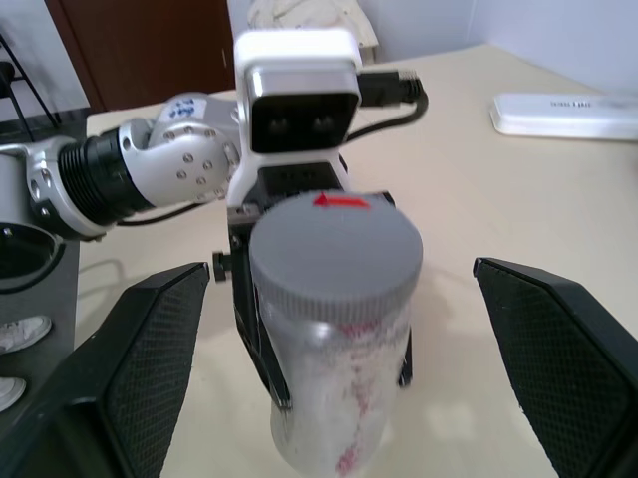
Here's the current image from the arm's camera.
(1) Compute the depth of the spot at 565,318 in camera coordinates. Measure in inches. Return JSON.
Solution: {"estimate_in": 2.7}
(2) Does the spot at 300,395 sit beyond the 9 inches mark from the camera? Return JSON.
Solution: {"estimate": false}
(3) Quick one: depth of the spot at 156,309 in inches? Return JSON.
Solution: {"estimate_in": 2.9}
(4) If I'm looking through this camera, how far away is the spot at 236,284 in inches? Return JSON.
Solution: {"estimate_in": 6.0}
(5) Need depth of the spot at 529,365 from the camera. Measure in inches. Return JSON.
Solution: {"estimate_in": 3.1}
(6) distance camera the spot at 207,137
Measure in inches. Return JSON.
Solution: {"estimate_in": 8.8}
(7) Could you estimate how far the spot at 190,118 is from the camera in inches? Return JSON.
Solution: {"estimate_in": 8.9}
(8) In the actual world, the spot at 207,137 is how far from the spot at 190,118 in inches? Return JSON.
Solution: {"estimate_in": 0.7}
